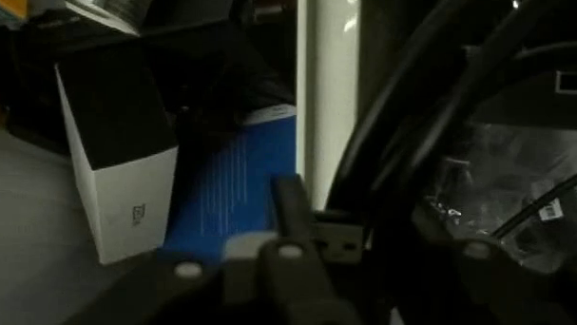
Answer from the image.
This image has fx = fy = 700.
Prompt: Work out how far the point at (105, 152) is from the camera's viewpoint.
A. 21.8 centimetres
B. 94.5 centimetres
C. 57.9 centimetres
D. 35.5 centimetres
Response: D

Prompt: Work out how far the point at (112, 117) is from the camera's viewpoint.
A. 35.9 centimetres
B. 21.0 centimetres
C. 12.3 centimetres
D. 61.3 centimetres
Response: A

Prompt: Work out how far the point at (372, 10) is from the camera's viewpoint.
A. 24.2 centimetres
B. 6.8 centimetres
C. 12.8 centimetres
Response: A

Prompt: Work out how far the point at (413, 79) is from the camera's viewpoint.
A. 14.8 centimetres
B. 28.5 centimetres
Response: A

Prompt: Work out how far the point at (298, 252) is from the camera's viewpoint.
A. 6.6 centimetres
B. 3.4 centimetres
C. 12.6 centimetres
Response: C

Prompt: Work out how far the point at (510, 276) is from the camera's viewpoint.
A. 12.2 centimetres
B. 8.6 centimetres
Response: A

